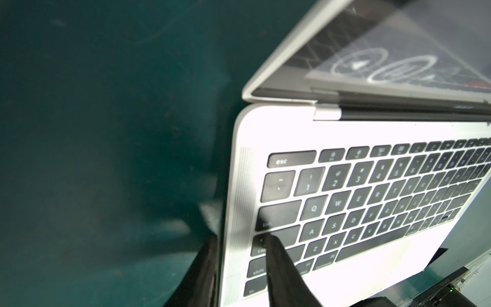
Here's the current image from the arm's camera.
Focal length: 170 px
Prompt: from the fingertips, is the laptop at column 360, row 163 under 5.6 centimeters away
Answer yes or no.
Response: No.

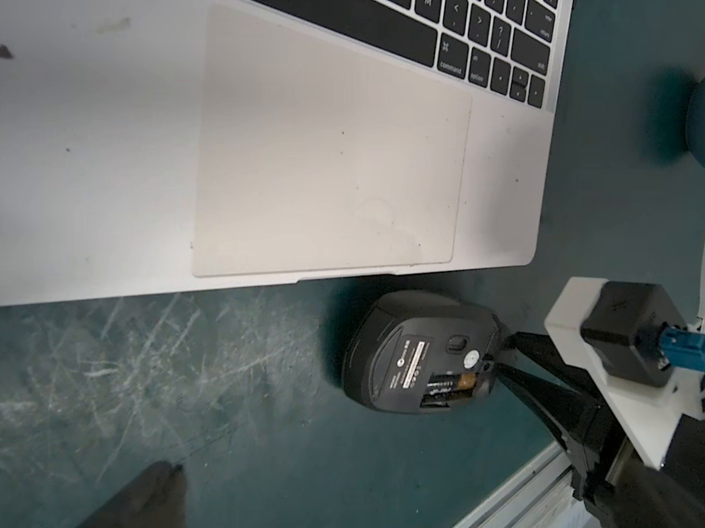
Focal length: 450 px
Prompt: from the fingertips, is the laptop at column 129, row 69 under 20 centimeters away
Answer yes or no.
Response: Yes.

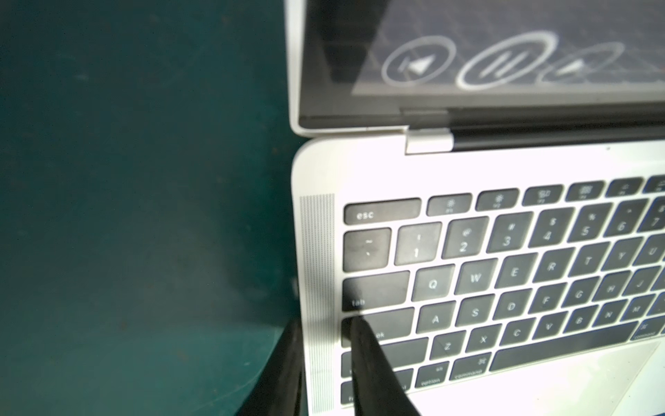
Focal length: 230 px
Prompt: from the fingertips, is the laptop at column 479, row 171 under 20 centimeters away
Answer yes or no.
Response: Yes.

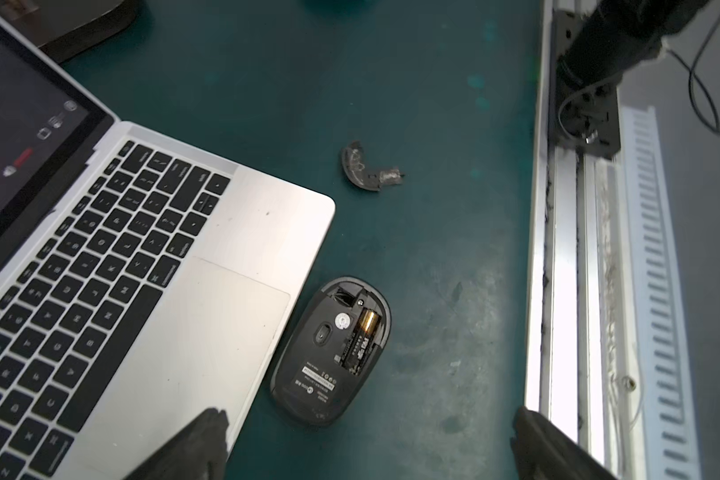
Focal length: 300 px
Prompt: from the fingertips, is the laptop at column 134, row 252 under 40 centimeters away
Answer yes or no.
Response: Yes.

